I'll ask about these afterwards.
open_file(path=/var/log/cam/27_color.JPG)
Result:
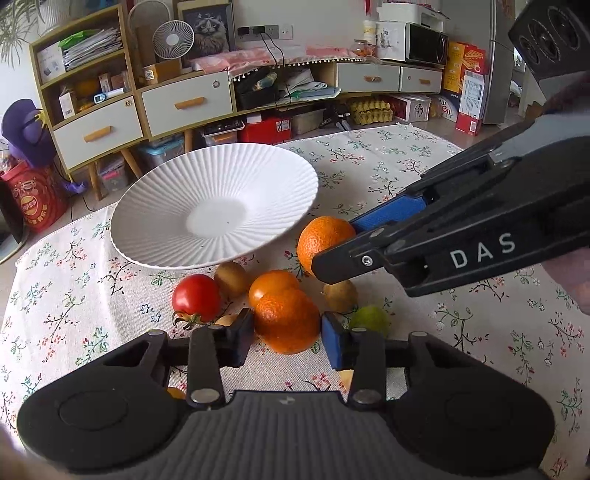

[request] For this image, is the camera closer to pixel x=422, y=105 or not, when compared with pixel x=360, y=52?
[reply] No.
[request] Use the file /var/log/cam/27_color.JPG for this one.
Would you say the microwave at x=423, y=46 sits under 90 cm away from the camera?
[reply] No.
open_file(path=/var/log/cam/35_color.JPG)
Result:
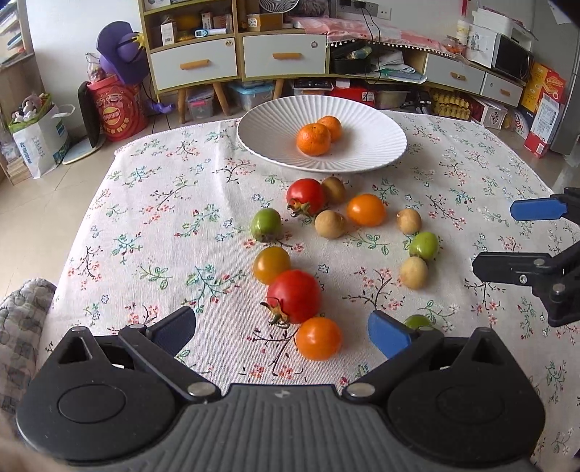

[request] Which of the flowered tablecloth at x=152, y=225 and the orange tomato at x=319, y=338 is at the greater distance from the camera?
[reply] flowered tablecloth
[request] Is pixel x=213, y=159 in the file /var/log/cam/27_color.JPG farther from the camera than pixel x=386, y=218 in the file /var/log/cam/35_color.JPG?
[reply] Yes.
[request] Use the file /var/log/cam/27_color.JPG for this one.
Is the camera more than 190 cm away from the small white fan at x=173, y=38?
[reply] No.
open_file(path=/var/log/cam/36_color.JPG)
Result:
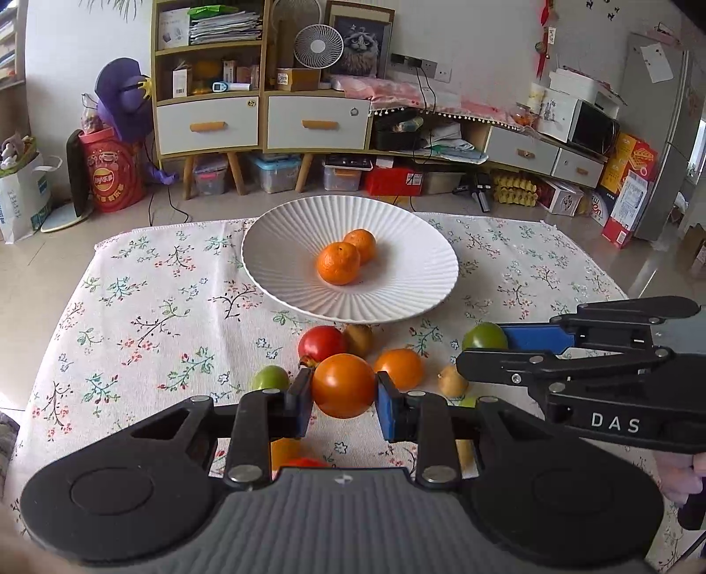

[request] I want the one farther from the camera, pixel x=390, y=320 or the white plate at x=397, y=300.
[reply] white plate at x=397, y=300
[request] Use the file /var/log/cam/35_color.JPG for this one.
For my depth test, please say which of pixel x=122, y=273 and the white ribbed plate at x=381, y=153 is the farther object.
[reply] white ribbed plate at x=381, y=153
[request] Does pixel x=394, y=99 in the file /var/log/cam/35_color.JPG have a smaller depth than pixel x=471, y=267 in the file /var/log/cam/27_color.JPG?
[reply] No.
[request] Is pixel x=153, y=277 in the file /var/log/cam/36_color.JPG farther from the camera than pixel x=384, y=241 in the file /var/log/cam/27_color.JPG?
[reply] Yes.
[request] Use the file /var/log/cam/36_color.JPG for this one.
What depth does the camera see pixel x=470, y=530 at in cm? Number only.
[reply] 4
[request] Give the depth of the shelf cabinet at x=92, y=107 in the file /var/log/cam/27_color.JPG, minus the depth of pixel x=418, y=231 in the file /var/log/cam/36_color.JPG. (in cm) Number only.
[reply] 37
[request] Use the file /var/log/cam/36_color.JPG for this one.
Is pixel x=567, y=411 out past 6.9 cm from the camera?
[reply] Yes.
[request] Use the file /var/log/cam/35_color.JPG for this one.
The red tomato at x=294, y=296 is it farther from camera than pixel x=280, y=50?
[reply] No.
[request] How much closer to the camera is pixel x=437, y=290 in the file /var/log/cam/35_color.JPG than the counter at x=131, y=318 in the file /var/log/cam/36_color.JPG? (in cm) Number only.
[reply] 6
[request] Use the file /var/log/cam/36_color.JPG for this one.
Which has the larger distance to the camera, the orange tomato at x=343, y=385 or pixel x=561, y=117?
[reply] pixel x=561, y=117
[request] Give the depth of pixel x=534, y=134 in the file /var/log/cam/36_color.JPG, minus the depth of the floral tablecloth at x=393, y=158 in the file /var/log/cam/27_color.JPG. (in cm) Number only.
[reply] 83
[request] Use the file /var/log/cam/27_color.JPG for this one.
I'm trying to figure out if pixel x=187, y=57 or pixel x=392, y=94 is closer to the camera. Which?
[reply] pixel x=187, y=57
